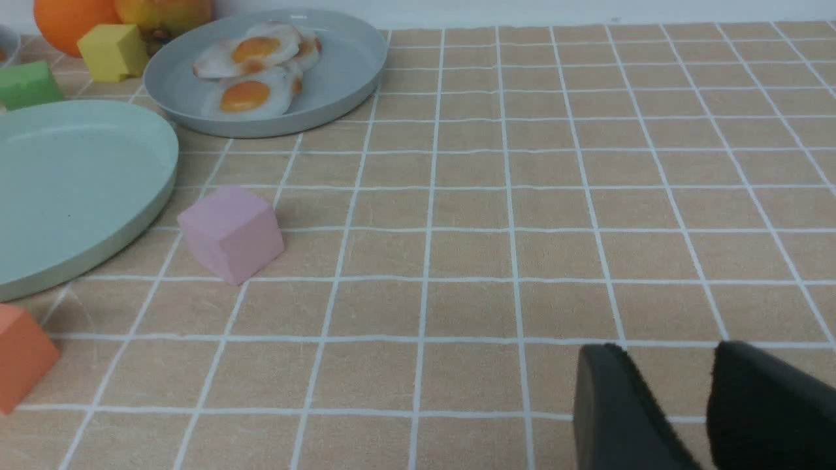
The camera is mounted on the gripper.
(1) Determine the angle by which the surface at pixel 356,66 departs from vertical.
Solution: 82 deg.
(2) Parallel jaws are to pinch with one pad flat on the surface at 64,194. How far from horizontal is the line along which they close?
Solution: 90 deg.
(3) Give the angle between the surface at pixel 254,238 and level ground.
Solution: 89 deg.
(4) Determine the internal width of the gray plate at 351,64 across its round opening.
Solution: 17.7 centimetres.
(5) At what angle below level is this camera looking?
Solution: 42 deg.
